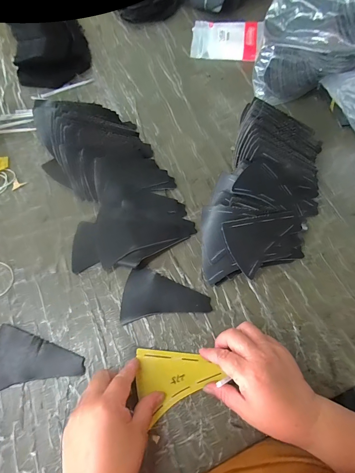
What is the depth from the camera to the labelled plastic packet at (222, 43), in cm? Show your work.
Edges: (192, 38), (262, 42)
True span across the view ≈ 15.6 cm
Span in the image = sqrt((262 - 192)^2 + (42 - 38)^2) = 70 px
Focal length ≈ 270 px
Depth = focal length * true span / span in the image = 270 * 15.6 / 70 = 60.2 cm
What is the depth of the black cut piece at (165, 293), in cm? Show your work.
Edges: (120, 310), (210, 298)
True span across the view ≈ 13.1 cm
Span in the image = sqrt((210 - 120)^2 + (310 - 298)^2) = 91 px
Depth = focal length * true span / span in the image = 270 * 13.1 / 91 = 38.9 cm
